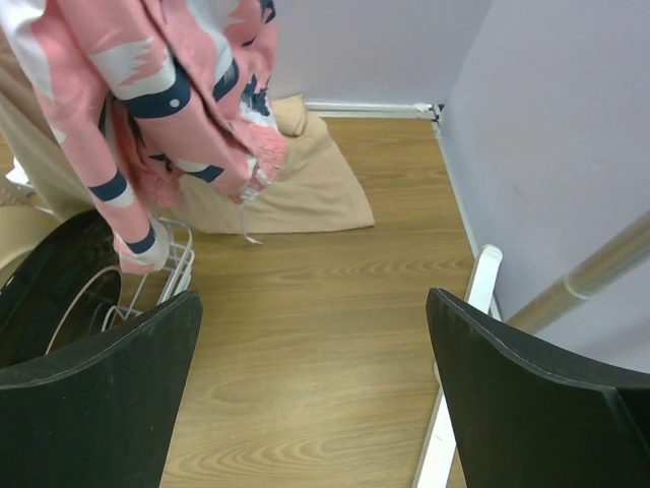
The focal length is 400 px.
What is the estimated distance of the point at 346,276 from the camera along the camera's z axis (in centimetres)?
54.7

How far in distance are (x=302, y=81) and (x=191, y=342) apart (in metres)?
0.616

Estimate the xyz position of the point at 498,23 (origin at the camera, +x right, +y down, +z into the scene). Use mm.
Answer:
(250, -325, 578)

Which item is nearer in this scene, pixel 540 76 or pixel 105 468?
pixel 105 468

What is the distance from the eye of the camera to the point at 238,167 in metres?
0.227

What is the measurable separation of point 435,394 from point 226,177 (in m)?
0.387

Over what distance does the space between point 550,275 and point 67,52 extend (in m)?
0.536

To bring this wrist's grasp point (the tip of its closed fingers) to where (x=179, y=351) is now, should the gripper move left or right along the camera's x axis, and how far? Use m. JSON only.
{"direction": "left", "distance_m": 0.042}

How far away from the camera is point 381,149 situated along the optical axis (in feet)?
2.196

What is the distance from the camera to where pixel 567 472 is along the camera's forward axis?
0.218ft

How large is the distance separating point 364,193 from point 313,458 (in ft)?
1.213

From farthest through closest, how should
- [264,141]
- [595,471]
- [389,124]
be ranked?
[389,124] → [264,141] → [595,471]

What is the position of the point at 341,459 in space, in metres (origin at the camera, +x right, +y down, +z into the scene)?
(0.016, 0.235, 0.438)

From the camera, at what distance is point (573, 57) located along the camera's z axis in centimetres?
44.7

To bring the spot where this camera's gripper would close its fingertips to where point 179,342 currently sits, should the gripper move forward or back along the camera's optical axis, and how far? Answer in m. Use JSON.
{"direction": "back", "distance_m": 0.020}

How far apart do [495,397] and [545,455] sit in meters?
0.020

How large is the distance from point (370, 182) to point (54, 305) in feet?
1.498

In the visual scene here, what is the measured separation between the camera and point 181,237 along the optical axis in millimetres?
543

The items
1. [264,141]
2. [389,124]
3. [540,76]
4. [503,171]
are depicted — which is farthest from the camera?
[389,124]

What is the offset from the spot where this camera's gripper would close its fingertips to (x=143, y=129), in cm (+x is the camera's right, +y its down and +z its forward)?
(-8.0, -7.4, 3.5)

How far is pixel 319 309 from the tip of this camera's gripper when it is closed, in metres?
0.375

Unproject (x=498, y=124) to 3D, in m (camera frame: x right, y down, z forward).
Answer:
(0.256, -0.182, 0.594)

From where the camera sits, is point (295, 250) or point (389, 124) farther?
point (389, 124)

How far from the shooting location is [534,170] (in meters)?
0.522

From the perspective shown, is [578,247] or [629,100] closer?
[629,100]

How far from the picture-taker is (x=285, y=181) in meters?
0.594

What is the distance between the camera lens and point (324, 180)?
61.4 centimetres
